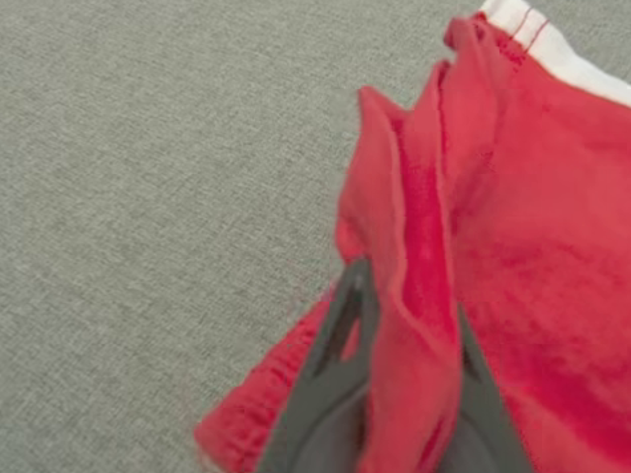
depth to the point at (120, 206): 226 millimeters.
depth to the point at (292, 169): 225 millimeters.
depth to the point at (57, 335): 199 millimeters.
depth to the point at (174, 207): 221 millimeters.
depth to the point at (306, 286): 194 millimeters.
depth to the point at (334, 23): 278 millimeters.
